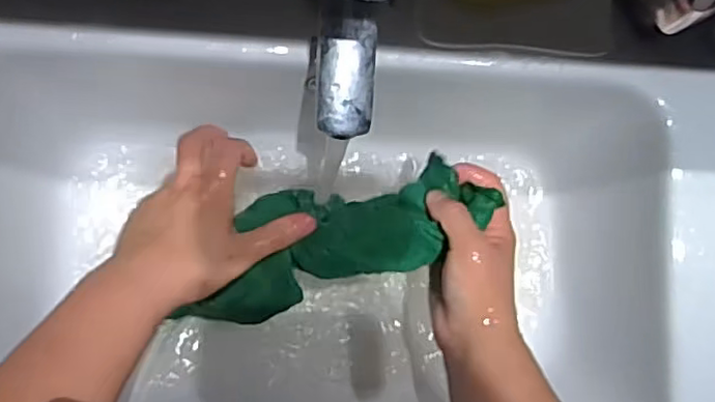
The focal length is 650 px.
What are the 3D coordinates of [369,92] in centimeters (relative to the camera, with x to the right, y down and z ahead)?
(0.7, -6.0, 36.3)

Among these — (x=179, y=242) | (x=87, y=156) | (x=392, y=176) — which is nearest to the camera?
(x=179, y=242)

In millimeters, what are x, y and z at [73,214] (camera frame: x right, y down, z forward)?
(-232, 11, 532)

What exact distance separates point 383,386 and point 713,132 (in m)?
0.420

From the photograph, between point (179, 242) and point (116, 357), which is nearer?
point (116, 357)

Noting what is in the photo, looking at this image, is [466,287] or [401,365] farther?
[401,365]

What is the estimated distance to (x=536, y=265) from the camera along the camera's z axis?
588 mm

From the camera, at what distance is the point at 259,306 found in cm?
47.9

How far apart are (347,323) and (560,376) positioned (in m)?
0.191

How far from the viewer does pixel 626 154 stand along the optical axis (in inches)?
20.35

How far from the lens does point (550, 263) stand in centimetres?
58.0

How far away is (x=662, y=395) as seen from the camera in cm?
47.7

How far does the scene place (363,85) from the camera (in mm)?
363

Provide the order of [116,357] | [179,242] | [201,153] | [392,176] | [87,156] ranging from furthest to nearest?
[392,176] > [87,156] > [201,153] > [179,242] > [116,357]

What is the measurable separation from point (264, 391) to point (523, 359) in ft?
0.765

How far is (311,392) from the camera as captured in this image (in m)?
0.553

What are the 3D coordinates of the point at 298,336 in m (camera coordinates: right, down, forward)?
(-0.051, 0.117, 0.565)

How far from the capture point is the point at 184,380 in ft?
1.764

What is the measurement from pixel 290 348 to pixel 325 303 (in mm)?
49

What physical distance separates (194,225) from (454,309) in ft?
0.582

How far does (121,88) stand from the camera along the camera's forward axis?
0.528m

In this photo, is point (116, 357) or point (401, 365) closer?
point (116, 357)

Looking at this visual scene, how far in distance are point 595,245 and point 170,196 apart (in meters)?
0.342
